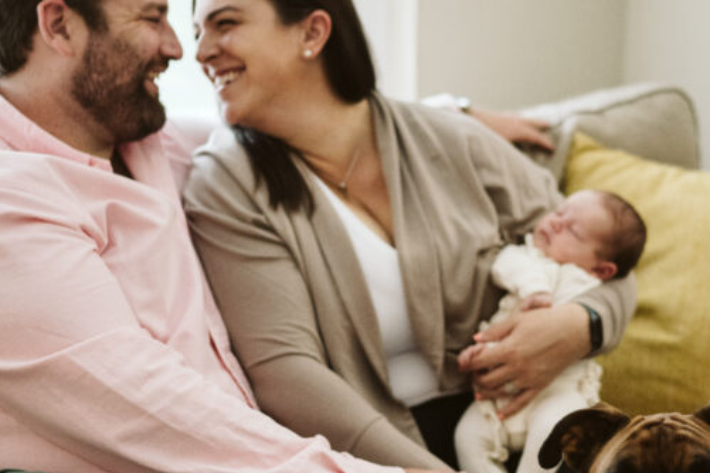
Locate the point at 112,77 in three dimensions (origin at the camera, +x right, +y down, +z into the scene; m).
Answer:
(-0.33, -0.22, 1.60)

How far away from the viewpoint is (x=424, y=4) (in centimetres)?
276

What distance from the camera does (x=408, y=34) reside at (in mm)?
2774

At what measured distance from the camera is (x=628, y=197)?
2202 millimetres

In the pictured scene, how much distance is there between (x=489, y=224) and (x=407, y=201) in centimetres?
16

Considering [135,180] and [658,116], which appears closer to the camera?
[135,180]

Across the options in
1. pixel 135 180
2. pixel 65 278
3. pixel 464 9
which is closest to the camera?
pixel 65 278

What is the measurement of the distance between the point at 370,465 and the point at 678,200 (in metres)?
1.04

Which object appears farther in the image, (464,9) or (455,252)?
(464,9)

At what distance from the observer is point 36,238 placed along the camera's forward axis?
1.38 metres

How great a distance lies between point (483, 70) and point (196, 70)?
732mm

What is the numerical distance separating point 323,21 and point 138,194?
1.57 ft

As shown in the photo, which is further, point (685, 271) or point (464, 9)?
point (464, 9)

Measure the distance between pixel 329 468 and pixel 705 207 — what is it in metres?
1.12

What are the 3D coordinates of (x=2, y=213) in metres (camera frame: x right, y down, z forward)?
(-0.42, -0.03, 1.38)

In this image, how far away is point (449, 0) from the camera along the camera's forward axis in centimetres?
280

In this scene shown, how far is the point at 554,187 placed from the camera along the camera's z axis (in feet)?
6.74

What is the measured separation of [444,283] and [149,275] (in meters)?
0.48

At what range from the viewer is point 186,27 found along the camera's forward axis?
8.69 feet

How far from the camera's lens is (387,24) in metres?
2.81

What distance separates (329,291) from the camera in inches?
67.3

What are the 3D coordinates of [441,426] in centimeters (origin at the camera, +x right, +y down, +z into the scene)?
(14, 30, 176)

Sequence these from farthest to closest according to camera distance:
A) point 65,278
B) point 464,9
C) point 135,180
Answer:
1. point 464,9
2. point 135,180
3. point 65,278
